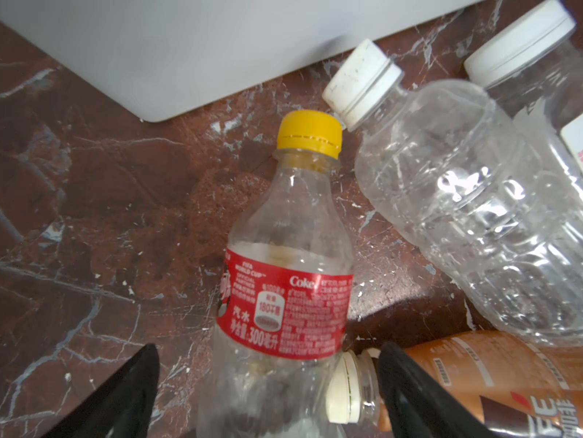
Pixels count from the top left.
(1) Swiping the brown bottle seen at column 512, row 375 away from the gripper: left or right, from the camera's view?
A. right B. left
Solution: A
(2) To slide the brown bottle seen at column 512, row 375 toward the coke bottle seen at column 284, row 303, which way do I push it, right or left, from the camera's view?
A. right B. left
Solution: B
